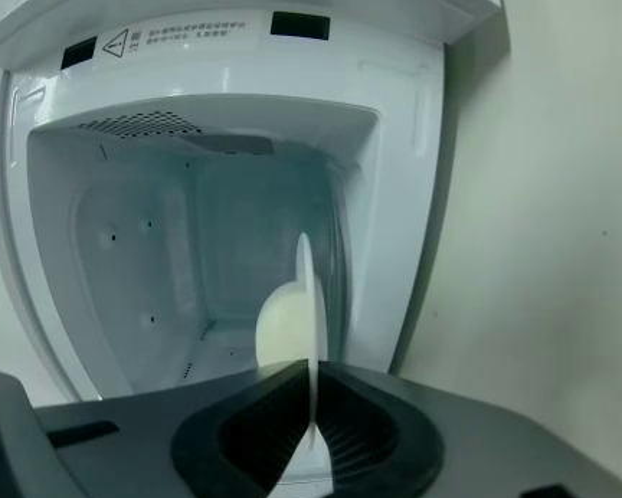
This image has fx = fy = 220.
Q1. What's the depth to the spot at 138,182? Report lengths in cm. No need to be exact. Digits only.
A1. 19

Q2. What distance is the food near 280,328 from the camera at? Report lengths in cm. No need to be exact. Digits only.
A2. 13

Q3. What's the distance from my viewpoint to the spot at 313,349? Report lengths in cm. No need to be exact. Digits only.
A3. 11

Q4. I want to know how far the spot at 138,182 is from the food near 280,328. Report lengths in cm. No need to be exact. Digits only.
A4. 21

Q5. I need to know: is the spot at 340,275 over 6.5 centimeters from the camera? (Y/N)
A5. Y

